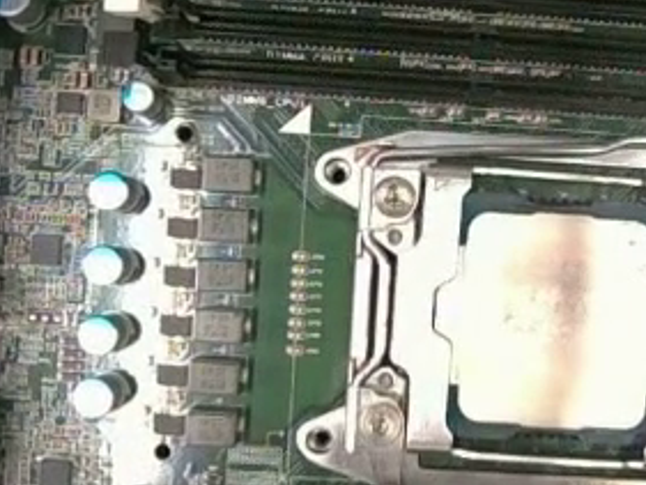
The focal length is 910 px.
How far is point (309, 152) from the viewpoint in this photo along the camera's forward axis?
196mm

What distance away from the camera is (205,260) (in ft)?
0.63

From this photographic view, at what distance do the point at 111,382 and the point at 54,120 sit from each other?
5.7 cm

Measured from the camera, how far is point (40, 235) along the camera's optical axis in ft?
0.66

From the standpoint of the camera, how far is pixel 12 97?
203 millimetres

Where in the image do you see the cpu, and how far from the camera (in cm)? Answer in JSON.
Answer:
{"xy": [552, 313], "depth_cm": 18.3}

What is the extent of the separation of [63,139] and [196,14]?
39 mm

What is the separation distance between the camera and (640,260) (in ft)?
0.60

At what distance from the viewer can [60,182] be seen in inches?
7.93

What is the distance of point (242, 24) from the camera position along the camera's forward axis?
19.6 cm

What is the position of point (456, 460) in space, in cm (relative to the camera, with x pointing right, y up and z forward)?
(2.8, -4.6, 18.8)

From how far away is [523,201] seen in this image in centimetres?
18.6

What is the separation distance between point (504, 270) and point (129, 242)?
7.9 centimetres

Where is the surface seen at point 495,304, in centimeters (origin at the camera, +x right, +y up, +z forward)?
(3.5, -1.3, 18.4)

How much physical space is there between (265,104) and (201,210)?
0.03 metres
